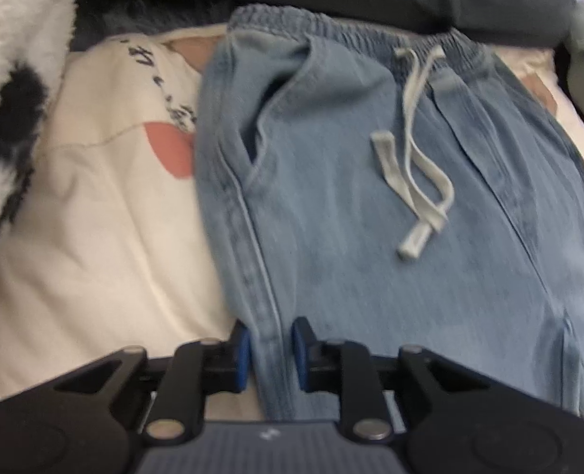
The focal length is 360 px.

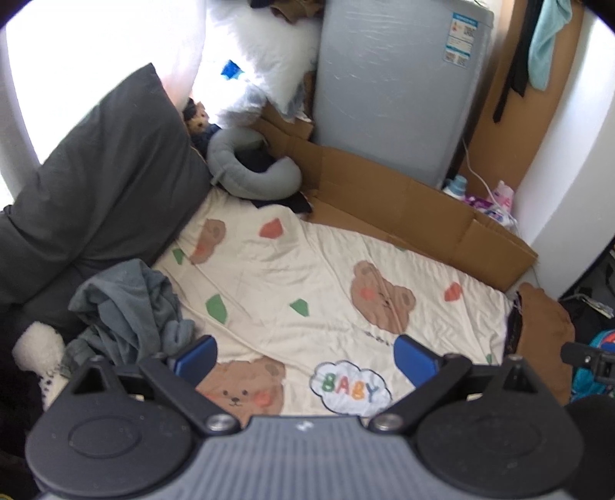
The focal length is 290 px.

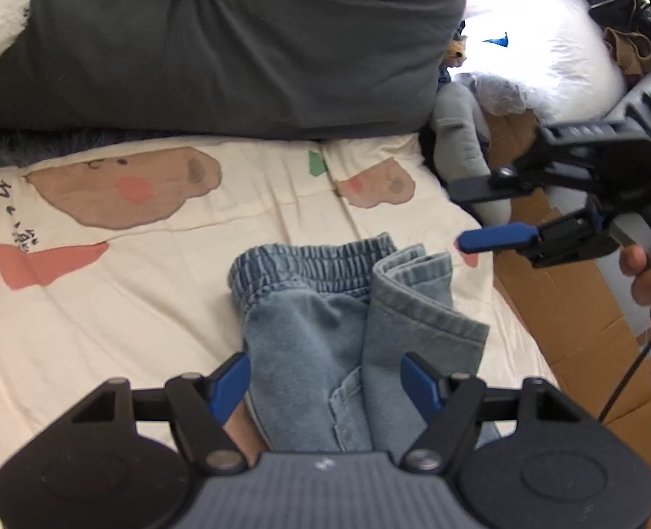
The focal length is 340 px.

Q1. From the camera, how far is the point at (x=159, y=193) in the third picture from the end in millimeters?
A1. About 174 mm from the camera.

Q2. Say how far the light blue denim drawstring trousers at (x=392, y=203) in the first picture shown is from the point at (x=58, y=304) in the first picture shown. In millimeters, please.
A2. They're about 208 mm apart.

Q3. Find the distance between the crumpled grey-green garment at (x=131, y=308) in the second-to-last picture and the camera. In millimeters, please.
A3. 460 mm, roughly.

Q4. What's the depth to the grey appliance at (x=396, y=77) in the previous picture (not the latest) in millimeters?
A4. Around 514 mm.

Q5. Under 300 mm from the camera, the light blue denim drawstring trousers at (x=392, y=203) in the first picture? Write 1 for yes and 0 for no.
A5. 1

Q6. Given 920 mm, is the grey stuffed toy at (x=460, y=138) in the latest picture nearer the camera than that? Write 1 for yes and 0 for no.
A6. 1

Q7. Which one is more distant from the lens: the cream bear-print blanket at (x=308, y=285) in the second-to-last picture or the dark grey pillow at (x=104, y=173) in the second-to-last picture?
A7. I think the cream bear-print blanket.

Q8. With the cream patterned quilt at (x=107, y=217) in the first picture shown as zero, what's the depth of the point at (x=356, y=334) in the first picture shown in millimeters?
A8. About 32 mm.

